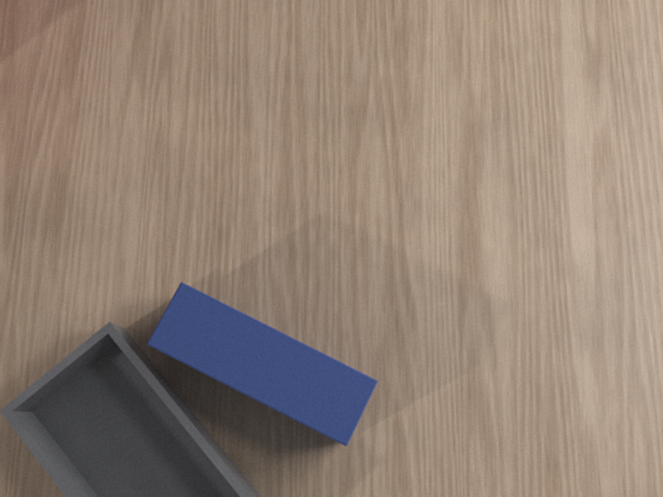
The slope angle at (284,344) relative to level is 0°.
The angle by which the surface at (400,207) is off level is 0°.
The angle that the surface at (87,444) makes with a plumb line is 90°.
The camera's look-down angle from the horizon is 78°.
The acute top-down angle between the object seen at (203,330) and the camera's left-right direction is 26°.
